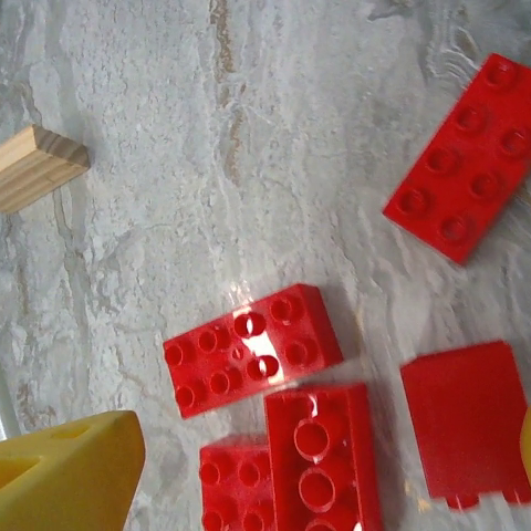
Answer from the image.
### Tell me the sideways distance I'd have to cover to line up with the studded brick at pixel (251, 349).
left: 29 mm

### What's the forward offset of the tan wooden stick at pixel (22, 166) from the fingertips along the tool axis?
approx. 136 mm

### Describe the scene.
Several red toy building bricks lie on a grey, streaked, stone-look surface, some showing their studs. A piece of light wood sits at the left edge. Yellow parts, probably the gripper's, show at the lower left and right edge.

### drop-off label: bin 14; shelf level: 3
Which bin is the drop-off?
The drop-off is bin 14.

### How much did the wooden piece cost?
Can't tell from the photo.

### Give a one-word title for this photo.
Bricks

